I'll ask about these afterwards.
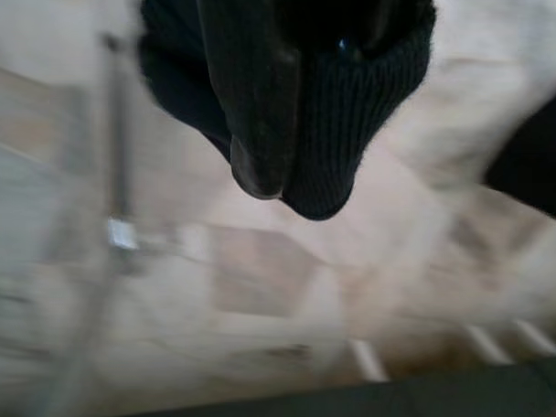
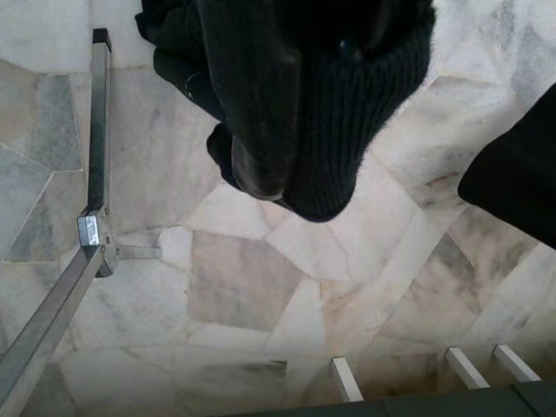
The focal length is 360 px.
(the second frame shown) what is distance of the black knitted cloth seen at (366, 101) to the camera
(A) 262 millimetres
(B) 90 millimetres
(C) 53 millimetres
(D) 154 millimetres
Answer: (B)
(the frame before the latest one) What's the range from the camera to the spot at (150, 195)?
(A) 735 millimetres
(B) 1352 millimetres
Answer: (A)
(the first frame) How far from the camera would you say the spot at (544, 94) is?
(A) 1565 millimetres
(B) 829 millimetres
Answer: (B)
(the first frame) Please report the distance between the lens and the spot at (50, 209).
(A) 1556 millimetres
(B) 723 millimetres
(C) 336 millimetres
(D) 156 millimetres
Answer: (B)
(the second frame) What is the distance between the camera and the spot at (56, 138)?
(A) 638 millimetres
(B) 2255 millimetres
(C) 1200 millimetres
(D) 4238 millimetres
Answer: (A)
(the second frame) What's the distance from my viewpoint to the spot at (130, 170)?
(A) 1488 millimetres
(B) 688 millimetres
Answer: (B)
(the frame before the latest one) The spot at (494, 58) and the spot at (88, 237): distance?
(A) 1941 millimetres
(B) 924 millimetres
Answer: (B)
